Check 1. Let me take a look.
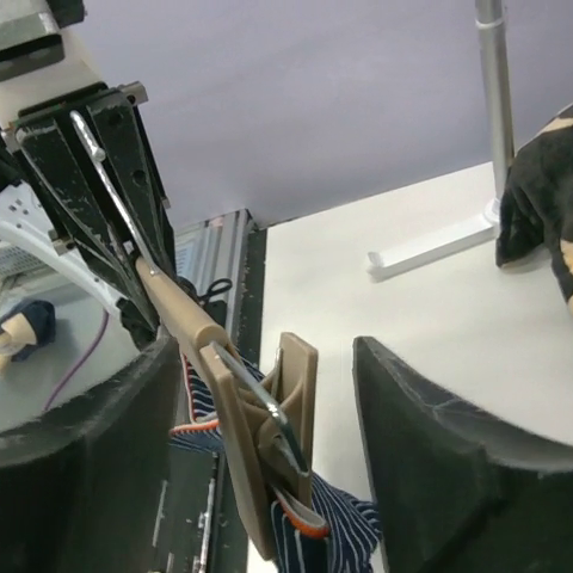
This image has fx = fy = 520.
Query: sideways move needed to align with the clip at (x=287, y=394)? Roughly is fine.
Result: Best guess: 6 millimeters to the right.
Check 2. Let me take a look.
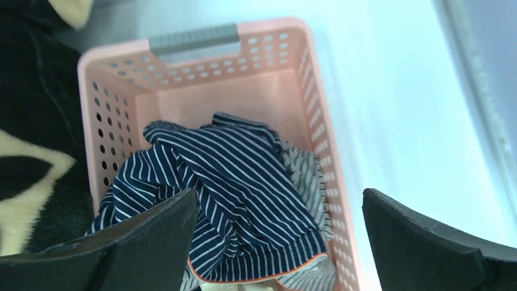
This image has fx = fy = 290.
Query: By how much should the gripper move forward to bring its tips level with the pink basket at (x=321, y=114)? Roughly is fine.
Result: Still 114 millimeters.
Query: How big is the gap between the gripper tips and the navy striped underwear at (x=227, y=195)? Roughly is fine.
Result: Roughly 90 millimeters.
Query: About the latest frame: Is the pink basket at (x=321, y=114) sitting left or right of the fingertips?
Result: Right, as far as I can tell.
